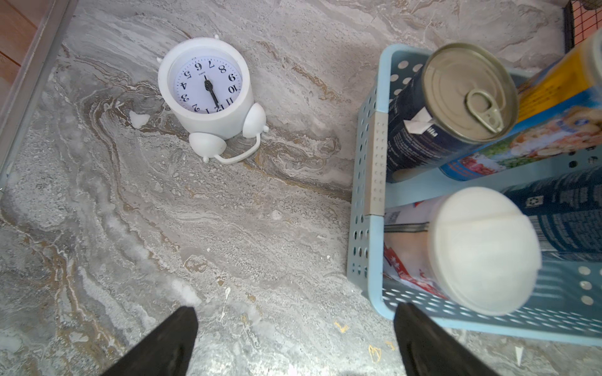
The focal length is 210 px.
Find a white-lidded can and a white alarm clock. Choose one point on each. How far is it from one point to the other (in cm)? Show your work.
White-lidded can: at (462, 252), depth ~ 11.4 cm
White alarm clock: at (203, 69), depth ~ 21.8 cm
Gap across the image ~ 23.8 cm
Depth gap = 21.8 - 11.4 = 10.4 cm
Straight-line distance = sqrt(gap across the image**2 + depth gap**2) = sqrt(23.8**2 + 10.4**2) = 26.0 cm
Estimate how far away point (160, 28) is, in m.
0.25
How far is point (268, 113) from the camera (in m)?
0.25
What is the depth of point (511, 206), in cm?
12.3
